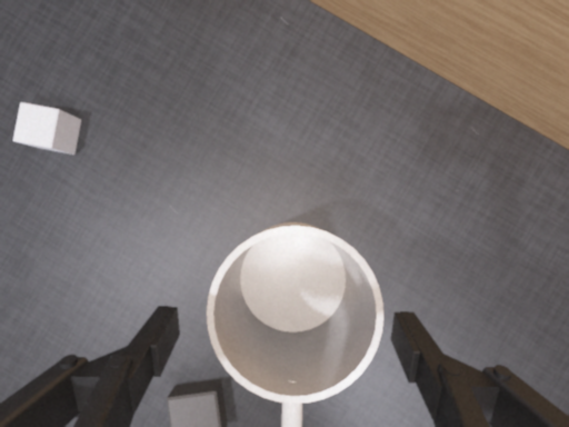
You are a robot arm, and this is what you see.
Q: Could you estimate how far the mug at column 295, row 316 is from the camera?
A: The mug at column 295, row 316 is at a depth of 24.0 cm.
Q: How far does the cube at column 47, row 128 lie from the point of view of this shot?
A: The cube at column 47, row 128 sits 22.2 cm from the camera.
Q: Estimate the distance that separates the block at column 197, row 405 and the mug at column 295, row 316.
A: Measured point to point, the block at column 197, row 405 and the mug at column 295, row 316 are 8.5 cm apart.
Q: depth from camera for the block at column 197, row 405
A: Relative to the camera, the block at column 197, row 405 sits at a depth of 22.5 cm.
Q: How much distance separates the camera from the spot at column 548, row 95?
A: Seen from the camera, the spot at column 548, row 95 lies at a depth of 67.4 cm.
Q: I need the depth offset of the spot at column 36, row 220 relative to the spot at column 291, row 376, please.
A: The depth of the spot at column 36, row 220 minus the depth of the spot at column 291, row 376 comes out to 7.3 cm.
